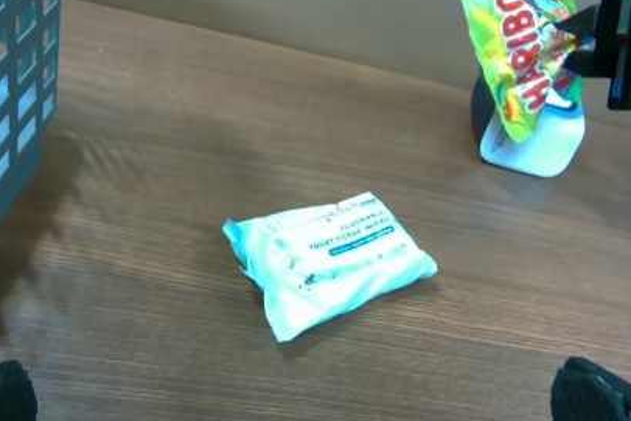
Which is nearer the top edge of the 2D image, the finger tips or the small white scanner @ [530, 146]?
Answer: the small white scanner @ [530, 146]
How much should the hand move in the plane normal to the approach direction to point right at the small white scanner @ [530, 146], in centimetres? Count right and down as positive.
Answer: (+22, +8)
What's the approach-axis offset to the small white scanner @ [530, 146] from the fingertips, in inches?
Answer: 15
